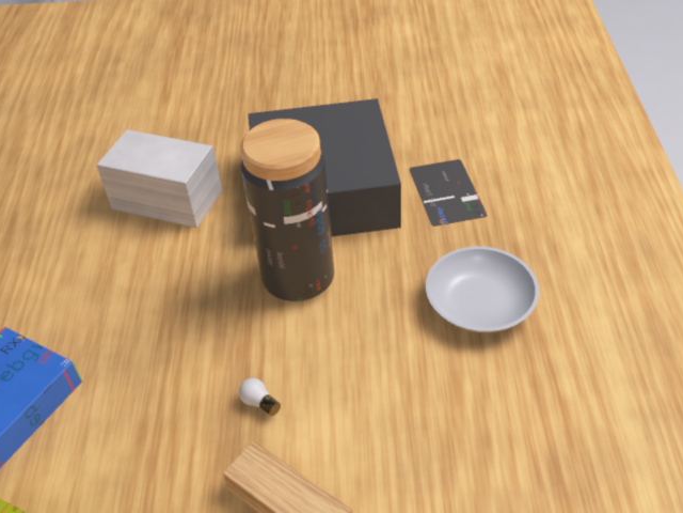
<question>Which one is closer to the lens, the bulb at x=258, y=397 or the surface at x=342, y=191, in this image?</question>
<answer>The bulb at x=258, y=397 is closest.</answer>
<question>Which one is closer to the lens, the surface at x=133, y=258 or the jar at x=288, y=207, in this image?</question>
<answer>The jar at x=288, y=207 is closest.</answer>
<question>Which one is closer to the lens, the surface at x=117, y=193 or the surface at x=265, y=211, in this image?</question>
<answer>The surface at x=265, y=211 is closest.</answer>
